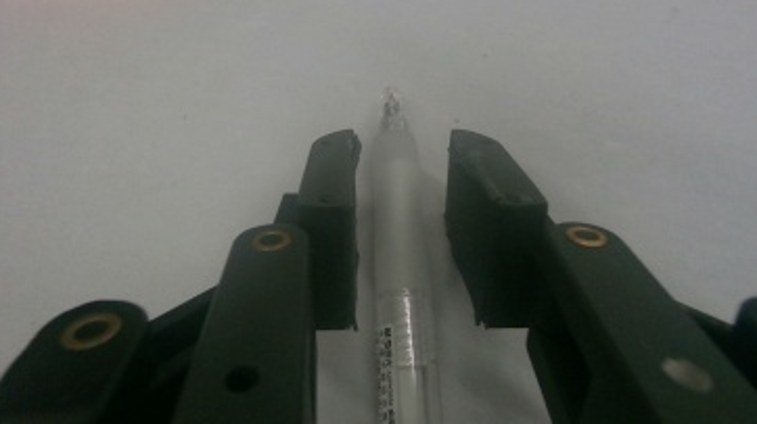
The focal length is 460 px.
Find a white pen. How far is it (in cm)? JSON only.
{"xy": [404, 333], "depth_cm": 9.0}
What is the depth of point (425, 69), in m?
0.131
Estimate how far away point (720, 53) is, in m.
0.133
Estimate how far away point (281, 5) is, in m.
0.144
